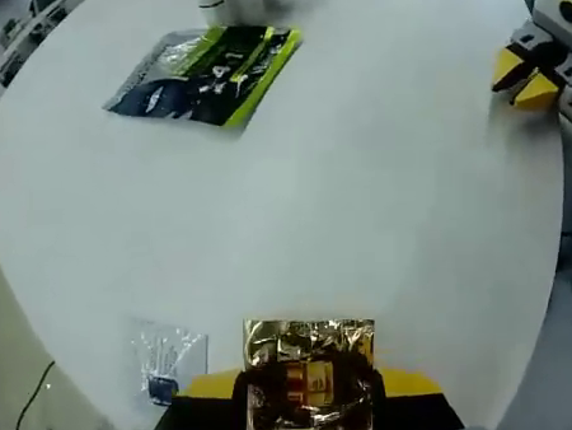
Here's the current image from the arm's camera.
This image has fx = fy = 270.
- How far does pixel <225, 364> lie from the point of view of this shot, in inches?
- approximately 5.1 inches
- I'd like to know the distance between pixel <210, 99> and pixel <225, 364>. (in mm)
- approximately 175 millimetres
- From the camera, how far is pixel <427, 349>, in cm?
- approximately 12.0 centimetres
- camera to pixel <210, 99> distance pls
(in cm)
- approximately 18.0 centimetres
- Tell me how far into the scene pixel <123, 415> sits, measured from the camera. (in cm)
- approximately 12.3 centimetres
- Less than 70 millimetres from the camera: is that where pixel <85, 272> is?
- no
